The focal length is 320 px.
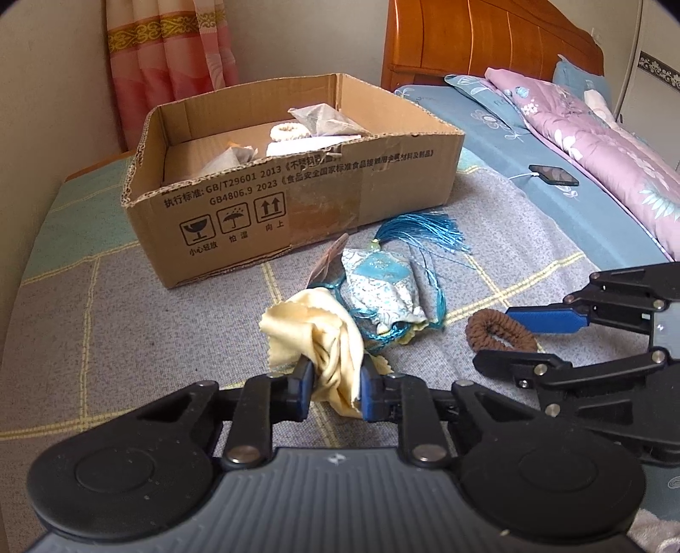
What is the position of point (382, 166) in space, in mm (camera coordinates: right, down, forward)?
(33, -85, 213)

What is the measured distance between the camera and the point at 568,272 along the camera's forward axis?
0.783 feet

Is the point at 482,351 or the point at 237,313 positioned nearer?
the point at 482,351

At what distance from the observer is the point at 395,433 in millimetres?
152

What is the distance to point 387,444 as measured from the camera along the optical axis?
0.149 m

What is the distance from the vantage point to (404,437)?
67 mm

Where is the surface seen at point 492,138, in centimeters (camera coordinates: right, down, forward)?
(43.4, -40.9, 73.4)

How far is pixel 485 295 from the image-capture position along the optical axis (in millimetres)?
218

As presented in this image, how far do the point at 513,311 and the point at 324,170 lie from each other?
15.5 centimetres

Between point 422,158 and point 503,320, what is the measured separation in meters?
0.132

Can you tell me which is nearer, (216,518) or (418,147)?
(216,518)

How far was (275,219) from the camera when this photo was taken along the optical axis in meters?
0.206

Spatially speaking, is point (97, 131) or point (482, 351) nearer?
point (482, 351)

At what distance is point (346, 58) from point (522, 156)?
0.823 meters

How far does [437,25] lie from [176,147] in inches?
45.03

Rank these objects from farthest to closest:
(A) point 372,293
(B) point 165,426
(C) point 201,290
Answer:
(C) point 201,290
(A) point 372,293
(B) point 165,426

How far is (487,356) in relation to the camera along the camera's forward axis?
0.158m

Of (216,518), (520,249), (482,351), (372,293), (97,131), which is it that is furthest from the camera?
(97,131)

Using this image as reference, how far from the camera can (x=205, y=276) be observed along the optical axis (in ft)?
0.697

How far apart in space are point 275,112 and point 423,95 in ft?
2.612

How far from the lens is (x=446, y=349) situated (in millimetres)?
187

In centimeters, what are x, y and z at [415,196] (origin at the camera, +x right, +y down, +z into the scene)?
(6.5, -7.4, 25.0)

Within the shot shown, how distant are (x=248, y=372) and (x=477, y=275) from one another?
0.180 meters
